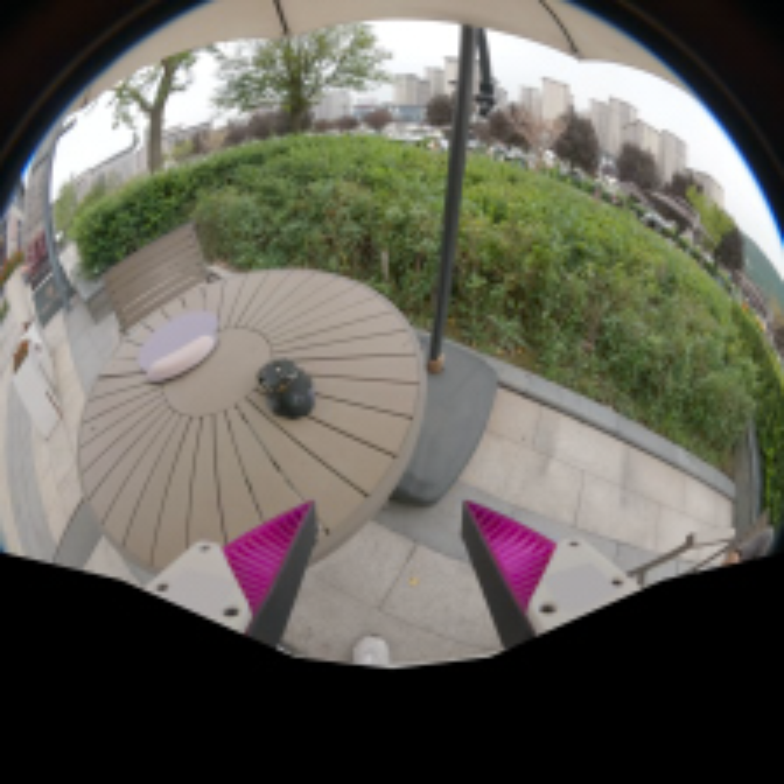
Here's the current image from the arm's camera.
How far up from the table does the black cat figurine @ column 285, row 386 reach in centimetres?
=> I'd say 4.6cm.
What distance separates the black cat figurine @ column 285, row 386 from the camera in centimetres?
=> The camera is 45.5cm from the black cat figurine @ column 285, row 386.
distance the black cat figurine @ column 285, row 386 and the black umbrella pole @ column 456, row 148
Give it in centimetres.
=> The distance is about 82.4cm.
